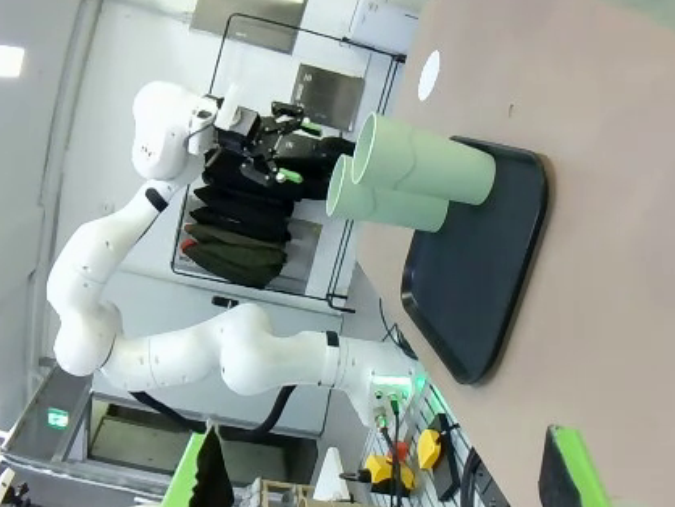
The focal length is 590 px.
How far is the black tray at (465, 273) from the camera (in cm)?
71.1
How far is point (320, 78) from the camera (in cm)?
422.7
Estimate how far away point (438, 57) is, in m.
0.994
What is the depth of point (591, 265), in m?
0.474
